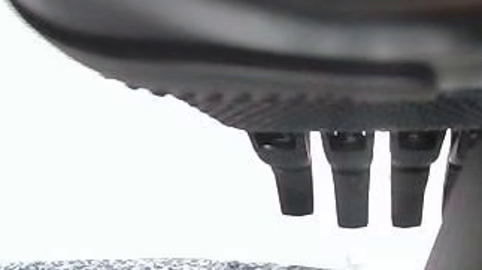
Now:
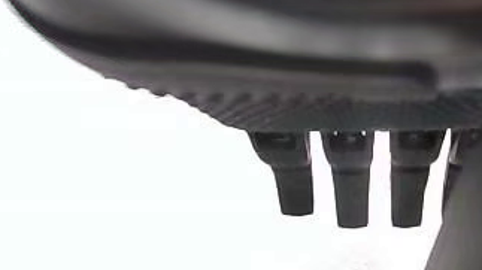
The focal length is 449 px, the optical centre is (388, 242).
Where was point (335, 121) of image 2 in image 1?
on the gripper
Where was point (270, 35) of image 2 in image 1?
on the gripper
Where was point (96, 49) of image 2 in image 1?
on the gripper
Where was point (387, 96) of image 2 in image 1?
on the gripper
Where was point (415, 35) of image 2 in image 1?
on the gripper
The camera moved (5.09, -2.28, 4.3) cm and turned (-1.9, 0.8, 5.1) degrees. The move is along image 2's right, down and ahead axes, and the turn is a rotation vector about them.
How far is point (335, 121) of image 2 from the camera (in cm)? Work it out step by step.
In image 1: it moves with the camera, so can't triangulate
Depth by eye ≈ 9.1 cm
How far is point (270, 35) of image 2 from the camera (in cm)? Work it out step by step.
In image 1: it moves with the camera, so can't triangulate
Depth by eye ≈ 4.9 cm
